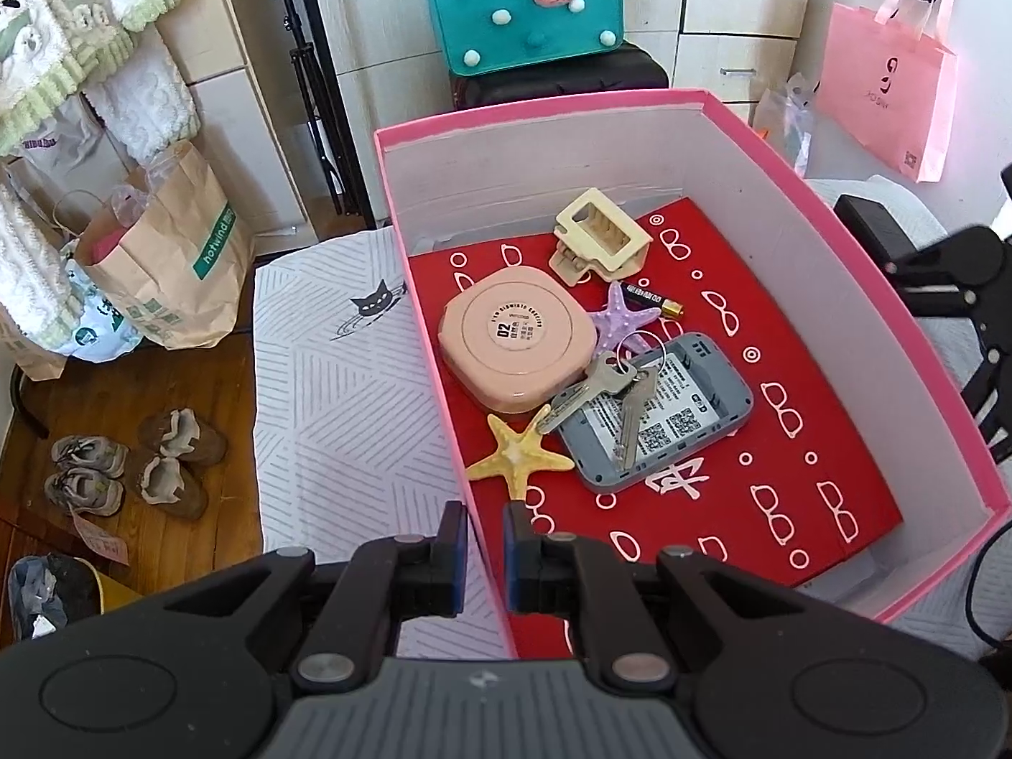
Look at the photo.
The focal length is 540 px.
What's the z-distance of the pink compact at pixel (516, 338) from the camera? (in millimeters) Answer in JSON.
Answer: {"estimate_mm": 271}
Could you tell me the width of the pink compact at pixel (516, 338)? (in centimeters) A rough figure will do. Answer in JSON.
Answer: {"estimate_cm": 7}
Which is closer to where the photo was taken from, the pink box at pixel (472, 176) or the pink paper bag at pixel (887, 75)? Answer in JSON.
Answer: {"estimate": "pink box"}
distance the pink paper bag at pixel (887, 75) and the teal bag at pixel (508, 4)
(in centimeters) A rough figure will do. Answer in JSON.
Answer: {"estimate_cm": 70}
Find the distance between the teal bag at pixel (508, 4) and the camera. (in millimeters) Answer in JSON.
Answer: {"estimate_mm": 637}
